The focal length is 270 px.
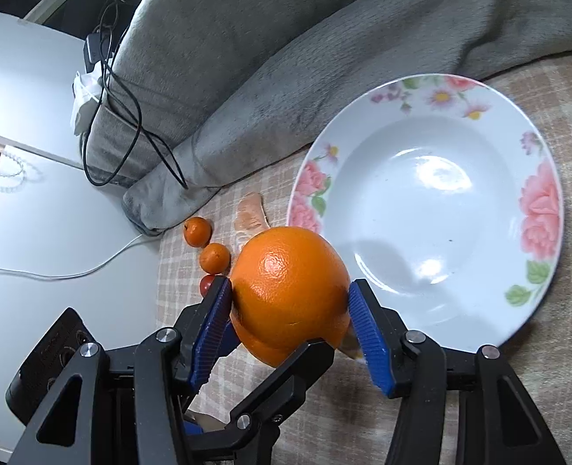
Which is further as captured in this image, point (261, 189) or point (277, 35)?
point (261, 189)

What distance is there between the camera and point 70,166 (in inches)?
15.56

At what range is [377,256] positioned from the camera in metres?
0.172

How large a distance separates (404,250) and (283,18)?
0.633 feet

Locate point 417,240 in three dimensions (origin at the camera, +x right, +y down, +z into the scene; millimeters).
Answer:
(81, 6, 154)

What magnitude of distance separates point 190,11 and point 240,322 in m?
0.222

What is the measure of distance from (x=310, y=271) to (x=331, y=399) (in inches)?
4.96

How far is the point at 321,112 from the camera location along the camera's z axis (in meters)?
0.203

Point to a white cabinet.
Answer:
[34,122]

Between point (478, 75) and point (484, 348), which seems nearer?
point (484, 348)

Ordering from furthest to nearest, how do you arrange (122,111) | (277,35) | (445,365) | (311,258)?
1. (122,111)
2. (277,35)
3. (311,258)
4. (445,365)

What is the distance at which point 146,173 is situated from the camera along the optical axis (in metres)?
0.431

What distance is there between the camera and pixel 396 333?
3.16 inches

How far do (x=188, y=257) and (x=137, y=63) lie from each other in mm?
276

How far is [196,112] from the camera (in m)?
0.280

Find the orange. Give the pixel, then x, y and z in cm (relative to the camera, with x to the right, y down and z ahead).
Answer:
(289, 284), at (0.2, 2.2, 11.3)

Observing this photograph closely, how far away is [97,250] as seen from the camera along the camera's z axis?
426mm

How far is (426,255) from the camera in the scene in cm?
14.7

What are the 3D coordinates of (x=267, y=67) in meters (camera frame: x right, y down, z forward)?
(-0.016, -0.138, 0.198)
